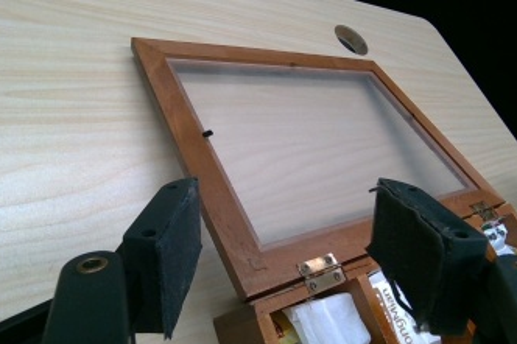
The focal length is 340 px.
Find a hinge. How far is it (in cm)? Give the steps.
Pixel: (321, 270)
Endpoints: (315, 258), (328, 288)
Size in pixels = sqrt((328 - 315)^2 + (288 - 258)^2) = 33 px
True size ≈ 1.6 cm
Distance = focal length * true size / size in pixels = 340 * 1.6 / 33 = 16.5 cm
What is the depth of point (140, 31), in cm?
25.8
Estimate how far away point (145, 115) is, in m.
0.225
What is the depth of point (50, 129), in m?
0.191
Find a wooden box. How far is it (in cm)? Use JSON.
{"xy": [295, 125], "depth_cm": 28.7}
